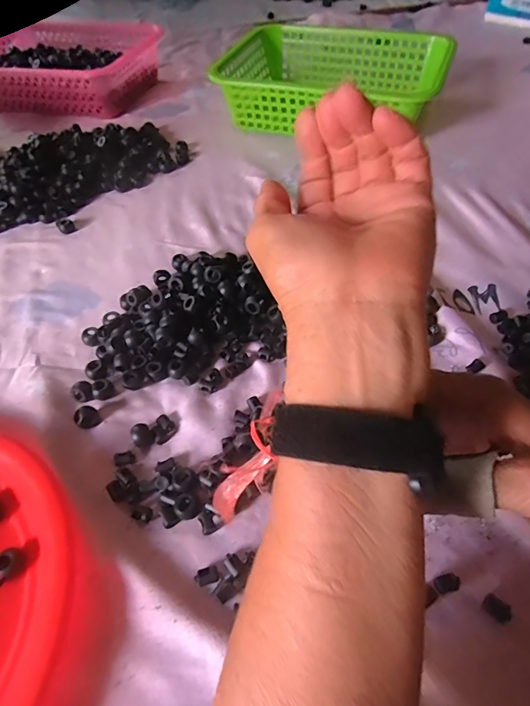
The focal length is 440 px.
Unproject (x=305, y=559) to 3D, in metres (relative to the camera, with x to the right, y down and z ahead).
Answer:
(0.015, 0.074, 0.159)

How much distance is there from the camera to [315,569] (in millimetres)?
157

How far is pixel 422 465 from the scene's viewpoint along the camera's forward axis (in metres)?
0.16

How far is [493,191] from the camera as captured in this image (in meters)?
0.51

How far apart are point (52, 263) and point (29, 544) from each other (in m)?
0.30

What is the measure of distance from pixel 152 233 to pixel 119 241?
0.119 ft

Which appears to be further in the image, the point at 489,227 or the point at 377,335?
the point at 489,227

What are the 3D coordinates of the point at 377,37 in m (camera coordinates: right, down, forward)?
(0.160, -0.447, 0.622)

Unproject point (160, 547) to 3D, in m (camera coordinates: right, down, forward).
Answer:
(-0.069, 0.129, 0.291)

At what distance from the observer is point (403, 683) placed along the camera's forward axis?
158 mm

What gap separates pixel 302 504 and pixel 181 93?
73.9 cm

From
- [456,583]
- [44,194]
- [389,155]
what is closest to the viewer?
[389,155]

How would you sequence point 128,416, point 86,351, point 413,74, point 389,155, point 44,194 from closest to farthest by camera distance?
point 389,155 → point 128,416 → point 86,351 → point 44,194 → point 413,74

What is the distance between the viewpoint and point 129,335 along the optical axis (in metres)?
0.38

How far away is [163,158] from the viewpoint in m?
0.58

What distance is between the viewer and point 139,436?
0.33m

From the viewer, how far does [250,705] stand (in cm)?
15.6

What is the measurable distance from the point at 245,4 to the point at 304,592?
1131mm

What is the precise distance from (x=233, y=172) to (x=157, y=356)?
30.4cm

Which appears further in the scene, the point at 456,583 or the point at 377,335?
the point at 456,583

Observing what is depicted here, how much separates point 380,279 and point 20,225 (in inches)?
19.31

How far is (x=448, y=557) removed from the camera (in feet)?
0.92
